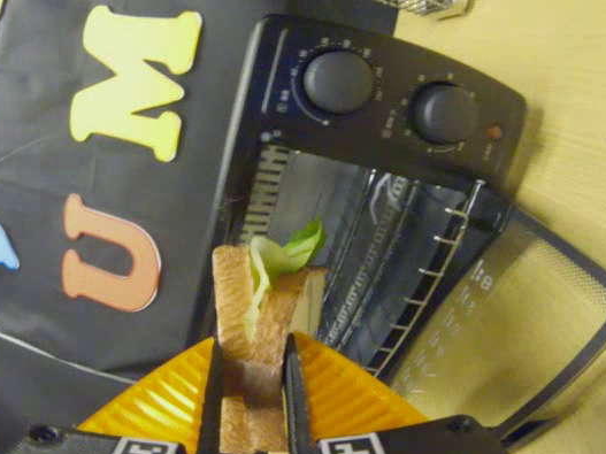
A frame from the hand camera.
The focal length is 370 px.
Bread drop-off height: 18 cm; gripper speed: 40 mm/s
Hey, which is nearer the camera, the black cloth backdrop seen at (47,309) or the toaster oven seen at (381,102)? The toaster oven, I think.
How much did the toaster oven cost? Can't tell from the photo.
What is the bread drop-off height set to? The bread drop-off height is 18 cm.
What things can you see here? I can see a black toaster oven with its door open, bread with a green leaf held in a gripper, a yellow letter and an orange letter on a black surface, and a light wooden surface.
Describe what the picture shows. A gripper with orange fingers holds a piece of bread with a green leaf over an open black toaster oven, with colorful letters on a black surface beside it.
